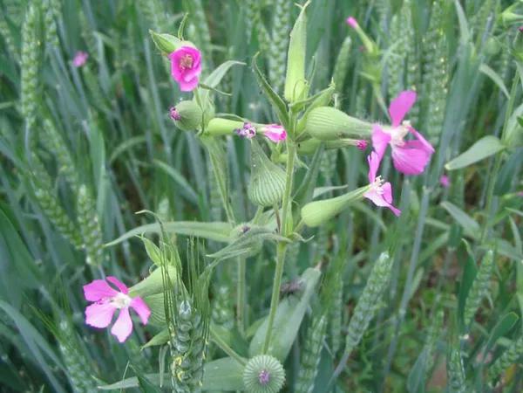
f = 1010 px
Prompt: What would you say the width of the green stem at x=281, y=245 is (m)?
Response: Roughly 0.003 m.

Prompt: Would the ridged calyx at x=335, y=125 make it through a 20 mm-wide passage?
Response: Yep.

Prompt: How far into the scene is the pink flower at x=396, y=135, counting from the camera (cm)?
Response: Roughly 34.2 cm.

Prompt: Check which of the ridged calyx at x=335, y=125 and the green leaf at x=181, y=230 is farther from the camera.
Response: The green leaf.

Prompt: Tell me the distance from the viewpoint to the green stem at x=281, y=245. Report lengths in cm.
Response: Roughly 37.3 cm.

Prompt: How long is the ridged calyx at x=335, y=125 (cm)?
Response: Roughly 2.2 cm.

